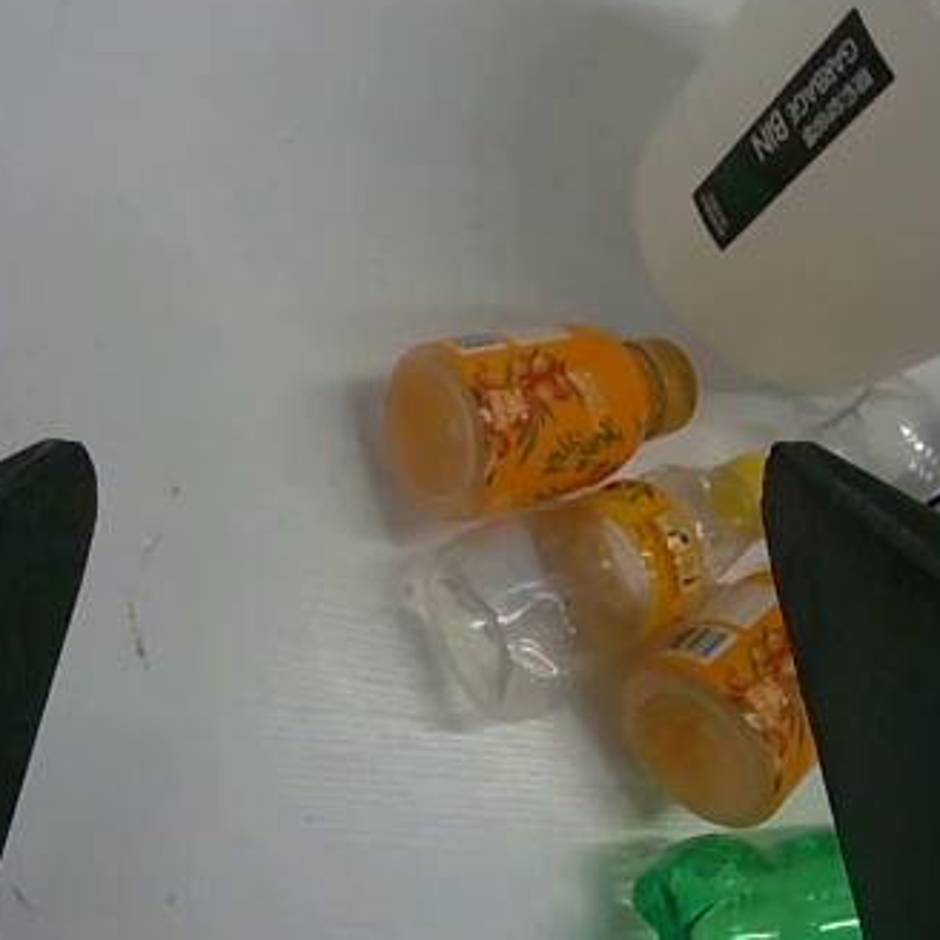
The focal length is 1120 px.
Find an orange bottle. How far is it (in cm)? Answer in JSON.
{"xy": [514, 419], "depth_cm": 36.8}
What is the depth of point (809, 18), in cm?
36.1
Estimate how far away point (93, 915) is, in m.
0.345
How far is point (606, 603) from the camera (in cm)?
38.0
